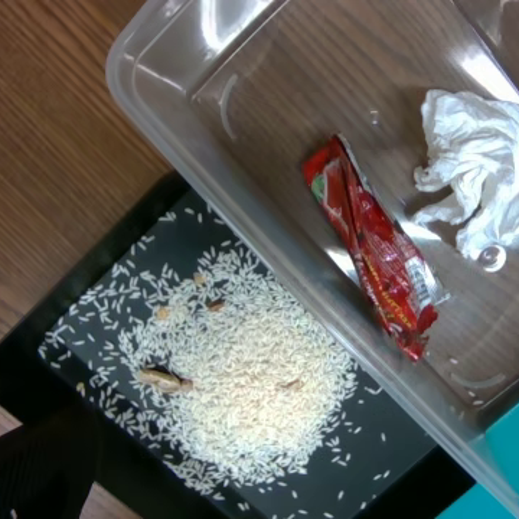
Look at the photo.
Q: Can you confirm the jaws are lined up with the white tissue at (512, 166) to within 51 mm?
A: No
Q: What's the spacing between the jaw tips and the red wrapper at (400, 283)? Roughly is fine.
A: Approximately 201 mm
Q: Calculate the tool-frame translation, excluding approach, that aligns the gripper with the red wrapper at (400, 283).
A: Right: 45 mm, then down: 68 mm
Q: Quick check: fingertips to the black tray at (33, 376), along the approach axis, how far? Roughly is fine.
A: Approximately 166 mm
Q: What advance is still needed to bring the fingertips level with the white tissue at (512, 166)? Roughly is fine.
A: Approximately 173 mm
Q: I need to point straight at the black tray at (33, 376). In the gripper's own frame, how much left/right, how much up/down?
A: Left: 190 mm, then down: 128 mm
